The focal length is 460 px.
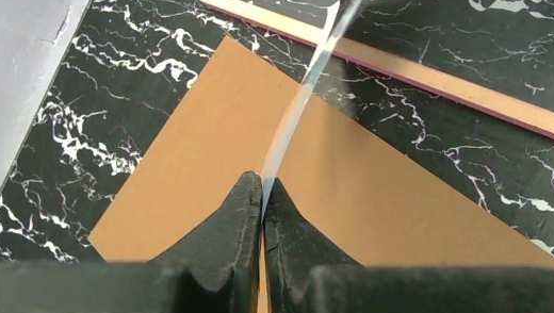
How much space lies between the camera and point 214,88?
0.53 m

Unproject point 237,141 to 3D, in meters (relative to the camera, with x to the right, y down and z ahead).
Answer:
(-0.044, -0.018, 0.508)

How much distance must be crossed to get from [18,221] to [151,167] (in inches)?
9.17

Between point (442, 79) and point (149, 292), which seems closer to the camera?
point (149, 292)

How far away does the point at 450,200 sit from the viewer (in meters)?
0.41

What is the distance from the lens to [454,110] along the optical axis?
16.76 inches

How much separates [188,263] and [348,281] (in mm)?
52

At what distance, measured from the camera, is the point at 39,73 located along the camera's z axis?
0.65 metres

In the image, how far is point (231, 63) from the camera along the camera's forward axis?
0.53 metres

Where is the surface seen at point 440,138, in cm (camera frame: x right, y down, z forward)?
(15.1, -1.7, 42.7)

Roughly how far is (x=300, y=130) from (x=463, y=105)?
0.522 ft

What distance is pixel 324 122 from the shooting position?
47.0 cm

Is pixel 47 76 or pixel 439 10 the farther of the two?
pixel 47 76

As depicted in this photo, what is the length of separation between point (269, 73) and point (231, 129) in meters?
0.07

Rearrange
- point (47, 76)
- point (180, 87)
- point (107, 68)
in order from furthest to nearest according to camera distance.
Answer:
point (47, 76) > point (107, 68) > point (180, 87)

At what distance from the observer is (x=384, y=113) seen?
17.76 inches

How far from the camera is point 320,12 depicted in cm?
49.5

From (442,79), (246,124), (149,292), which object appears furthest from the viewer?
(246,124)

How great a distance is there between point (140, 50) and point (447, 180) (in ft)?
1.33

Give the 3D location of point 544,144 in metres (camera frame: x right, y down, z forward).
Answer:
(0.228, -0.011, 0.392)

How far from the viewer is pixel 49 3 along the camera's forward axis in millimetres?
623

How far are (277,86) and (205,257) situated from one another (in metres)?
0.43

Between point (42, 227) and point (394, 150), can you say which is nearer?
point (394, 150)
